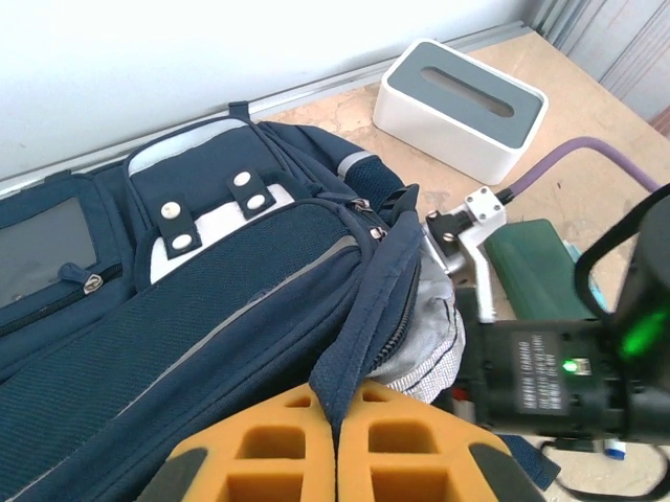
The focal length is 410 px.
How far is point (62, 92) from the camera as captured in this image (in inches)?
16.61

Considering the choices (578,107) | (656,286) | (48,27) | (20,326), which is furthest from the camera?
(578,107)

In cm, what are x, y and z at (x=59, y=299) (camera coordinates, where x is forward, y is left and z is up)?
(30.7, 20.7, -3.9)

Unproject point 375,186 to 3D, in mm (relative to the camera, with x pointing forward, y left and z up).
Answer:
(312, -34, 47)

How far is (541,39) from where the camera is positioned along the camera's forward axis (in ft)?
2.165

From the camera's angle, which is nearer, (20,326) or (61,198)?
(20,326)

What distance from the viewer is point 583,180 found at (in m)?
0.510

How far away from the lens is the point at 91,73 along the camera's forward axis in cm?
42.1

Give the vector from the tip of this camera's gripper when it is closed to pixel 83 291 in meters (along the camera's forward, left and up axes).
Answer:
(0.217, 0.191, 0.001)

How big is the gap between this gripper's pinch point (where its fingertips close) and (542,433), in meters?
0.139

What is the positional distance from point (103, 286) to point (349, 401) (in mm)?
300

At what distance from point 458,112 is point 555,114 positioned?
210 mm

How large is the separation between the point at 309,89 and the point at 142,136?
0.224m

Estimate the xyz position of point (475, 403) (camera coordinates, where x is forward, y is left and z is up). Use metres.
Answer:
(0.177, -0.063, -0.068)

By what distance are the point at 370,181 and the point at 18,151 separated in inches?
15.92

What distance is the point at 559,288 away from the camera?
38.8 centimetres

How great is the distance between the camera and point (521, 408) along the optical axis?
18.0 centimetres

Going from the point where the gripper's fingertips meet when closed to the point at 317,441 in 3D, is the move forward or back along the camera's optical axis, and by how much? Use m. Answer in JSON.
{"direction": "back", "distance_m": 0.029}

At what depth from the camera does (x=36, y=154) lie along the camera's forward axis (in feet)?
1.517

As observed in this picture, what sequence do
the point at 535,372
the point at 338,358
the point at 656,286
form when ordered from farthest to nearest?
the point at 535,372
the point at 656,286
the point at 338,358

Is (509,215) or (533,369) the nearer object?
(533,369)

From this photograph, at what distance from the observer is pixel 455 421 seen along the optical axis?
70 mm

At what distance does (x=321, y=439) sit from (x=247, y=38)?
51.0 cm

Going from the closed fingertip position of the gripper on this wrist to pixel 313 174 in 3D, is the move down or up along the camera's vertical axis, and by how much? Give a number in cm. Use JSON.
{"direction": "up", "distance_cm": 9.1}

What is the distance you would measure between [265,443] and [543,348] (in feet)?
0.523

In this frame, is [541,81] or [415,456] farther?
[541,81]

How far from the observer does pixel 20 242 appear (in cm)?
34.9
